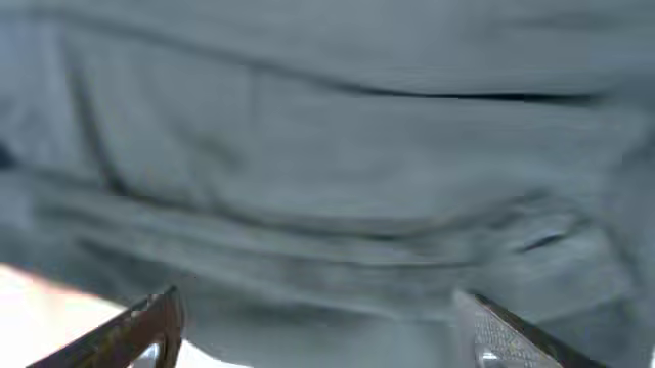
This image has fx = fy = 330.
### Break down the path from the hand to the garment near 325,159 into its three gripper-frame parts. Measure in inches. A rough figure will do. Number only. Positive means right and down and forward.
(0, 0, 4)

